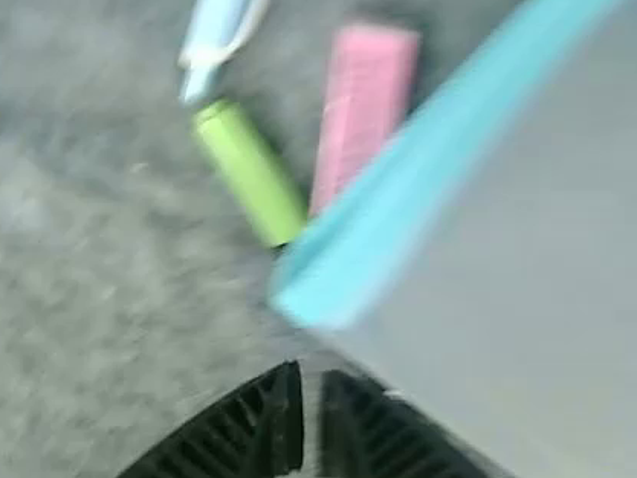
Is the point at (468, 350) less than 46 cm away from where the picture was taken? Reply YES or NO. -> YES.
Work out how far the point at (174, 3) is from the camera's viewpoint. (Unit: centimetres) -> The range from the camera to the point at (174, 3) is 17.5 cm.
What's the depth to the point at (619, 110) (centimetres)? -> The estimated depth of the point at (619, 110) from the camera is 17.4 cm.
The point at (52, 268) — depth (centimetres)? -> From the lens, the point at (52, 268) is about 20.9 cm away.
Where along the depth axis is the point at (0, 148), counting from the camera (centimetres)? -> From the look of it, the point at (0, 148) is 19.5 cm from the camera.
Depth to the point at (370, 106), please. (Unit: centimetres) -> Looking through the camera, the point at (370, 106) is about 17.2 cm away.
Give me the depth of the point at (318, 125). (Unit: centimetres) -> Looking through the camera, the point at (318, 125) is about 18.4 cm away.
